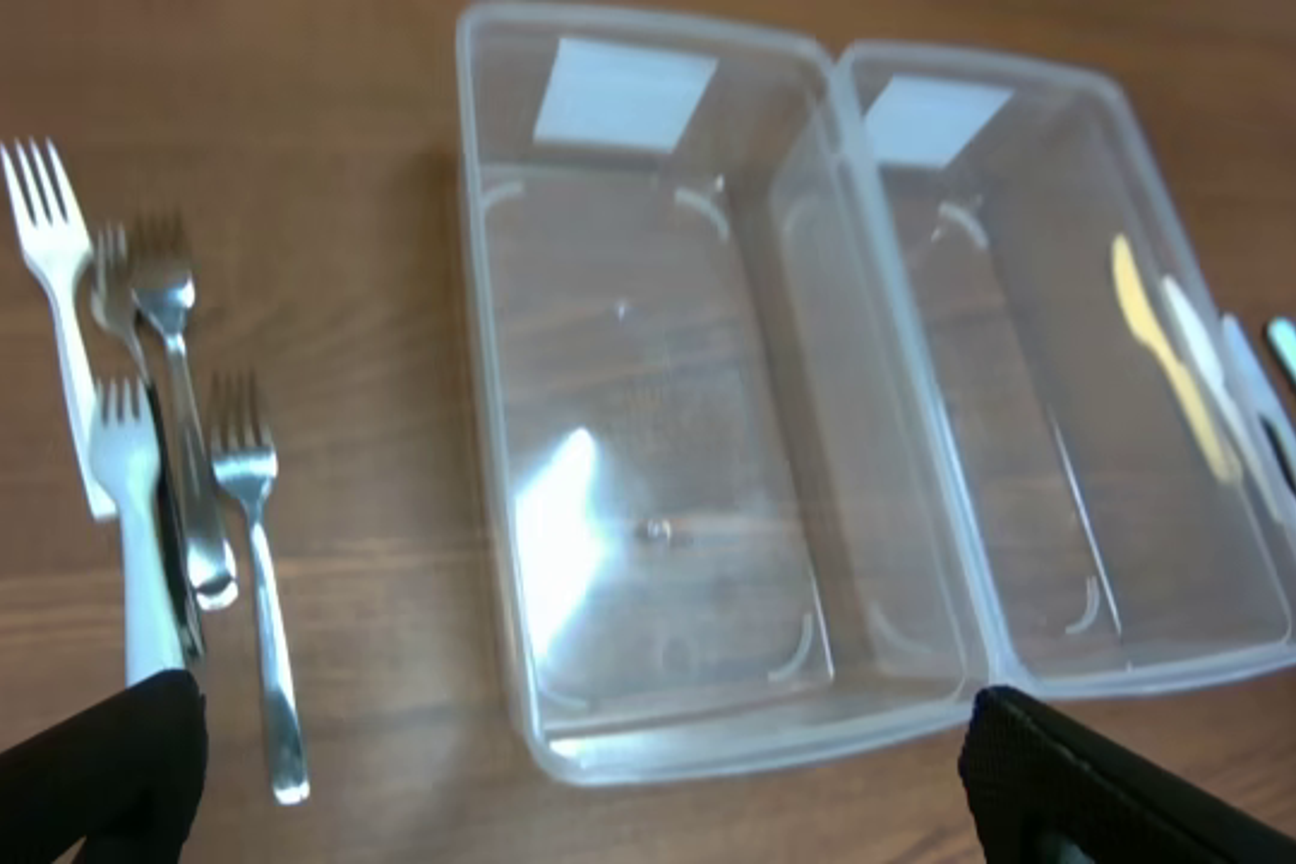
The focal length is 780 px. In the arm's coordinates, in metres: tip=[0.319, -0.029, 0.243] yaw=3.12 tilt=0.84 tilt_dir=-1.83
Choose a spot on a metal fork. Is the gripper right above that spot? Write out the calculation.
Metal fork: pixel (157, 272)
Going straight down, the gripper lands at: (424, 717)
Error right in the image ≈ -0.135 m
Error up in the image ≈ 0.186 m
Image right, in the arm's axes = (cos(yaw), sin(yaw)) = (cos(3.12), sin(3.12)) = (-1.000, 0.022)
Image up, in the arm's axes = (-sin(yaw), cos(yaw)) = (-0.022, -1.000)
Move = error right × image right + error up × image up = -0.135 × (-1.000, 0.022) + 0.186 × (-0.022, -1.000) = (0.131, -0.189) m
Target = tip + move = (0.319, -0.029) + (0.131, -0.189) = (0.450, -0.218) m
Distance to move = √(0.131² + (-0.189)²) = 0.230 m
Lined up (within 0.02 m)? 0.230 ≥ 0.02, so no
